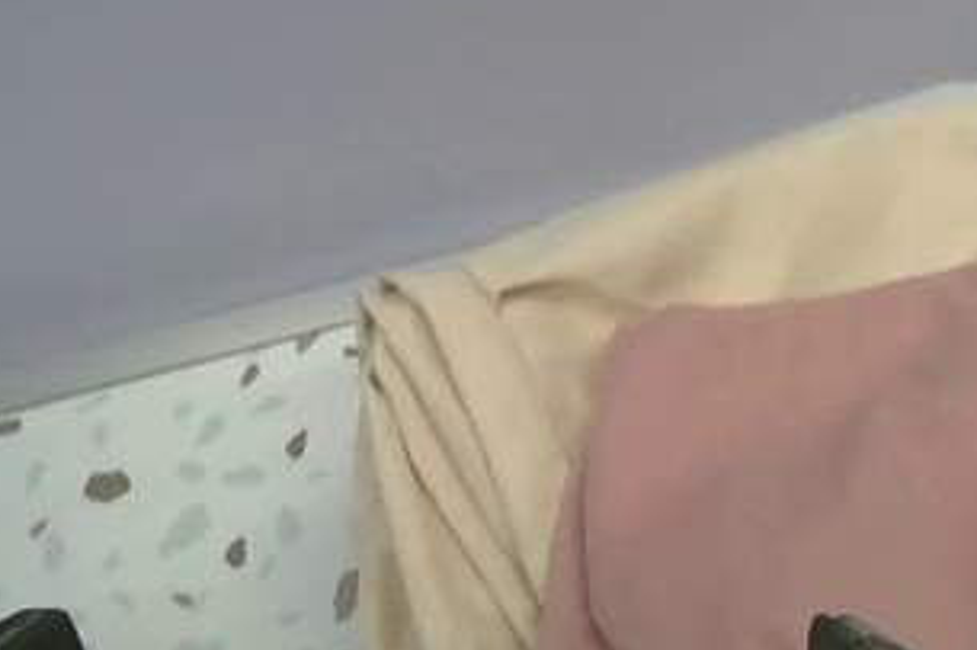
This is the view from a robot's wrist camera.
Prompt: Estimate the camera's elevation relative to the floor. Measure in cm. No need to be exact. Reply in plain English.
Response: The camera is at 41 cm.

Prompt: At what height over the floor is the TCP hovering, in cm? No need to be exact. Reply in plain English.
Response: I'd estimate 27 cm.

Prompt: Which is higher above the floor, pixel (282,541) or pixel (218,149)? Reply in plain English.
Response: It's pixel (218,149).

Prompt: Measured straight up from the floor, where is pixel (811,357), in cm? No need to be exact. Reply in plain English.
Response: It's 13 cm up.

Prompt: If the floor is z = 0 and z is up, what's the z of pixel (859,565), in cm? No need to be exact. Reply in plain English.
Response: Its height is 16 cm.

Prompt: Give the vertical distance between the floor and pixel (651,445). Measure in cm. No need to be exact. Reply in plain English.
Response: Its height is 15 cm.

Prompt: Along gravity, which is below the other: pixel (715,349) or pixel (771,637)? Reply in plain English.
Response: Pixel (715,349) is lower.

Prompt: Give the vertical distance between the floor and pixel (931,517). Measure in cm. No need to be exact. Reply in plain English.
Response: Its height is 15 cm.

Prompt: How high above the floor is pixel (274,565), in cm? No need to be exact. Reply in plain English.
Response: Its height is 0 cm.

